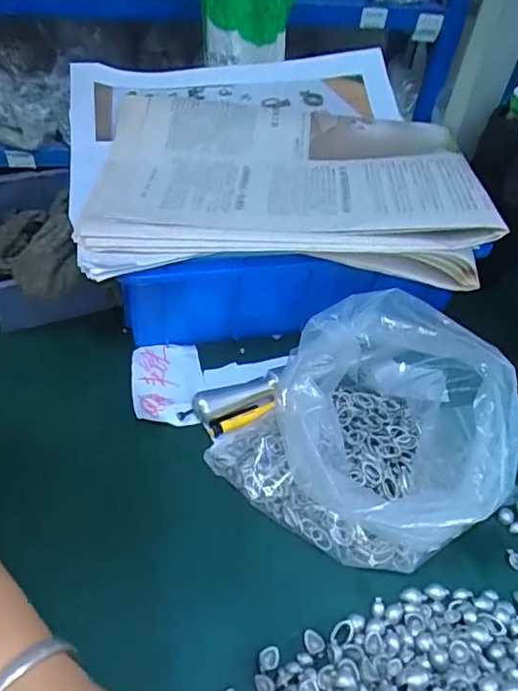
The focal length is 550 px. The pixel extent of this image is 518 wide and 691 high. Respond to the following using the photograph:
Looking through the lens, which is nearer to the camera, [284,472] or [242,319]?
[284,472]

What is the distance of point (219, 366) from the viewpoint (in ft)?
1.410

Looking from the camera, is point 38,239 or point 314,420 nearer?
point 314,420

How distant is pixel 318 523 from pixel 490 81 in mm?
371

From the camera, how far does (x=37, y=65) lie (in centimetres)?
213.4

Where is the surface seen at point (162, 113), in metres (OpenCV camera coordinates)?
(-0.082, -0.197, 0.470)

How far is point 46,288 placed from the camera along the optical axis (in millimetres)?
395

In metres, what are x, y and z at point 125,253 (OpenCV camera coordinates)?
(-0.088, -0.061, 0.364)

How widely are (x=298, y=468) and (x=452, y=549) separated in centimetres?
10.7

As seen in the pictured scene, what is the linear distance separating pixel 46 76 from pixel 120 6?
1.246ft

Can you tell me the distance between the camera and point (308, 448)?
0.345 meters

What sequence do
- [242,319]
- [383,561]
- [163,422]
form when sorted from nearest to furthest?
[383,561]
[163,422]
[242,319]

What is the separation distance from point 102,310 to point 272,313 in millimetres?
139

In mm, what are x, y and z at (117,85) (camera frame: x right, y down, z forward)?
(-132, -243, 516)

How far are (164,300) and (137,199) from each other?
76 millimetres

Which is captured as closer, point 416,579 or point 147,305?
point 416,579

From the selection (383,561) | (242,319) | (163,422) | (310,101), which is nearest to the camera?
(383,561)

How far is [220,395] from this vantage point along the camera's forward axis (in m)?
0.389

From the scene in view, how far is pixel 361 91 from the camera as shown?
509 mm

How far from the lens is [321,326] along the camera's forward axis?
35.4 cm

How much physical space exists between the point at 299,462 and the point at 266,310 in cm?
13.3

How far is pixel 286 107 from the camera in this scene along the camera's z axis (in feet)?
1.592

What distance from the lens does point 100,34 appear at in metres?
1.789
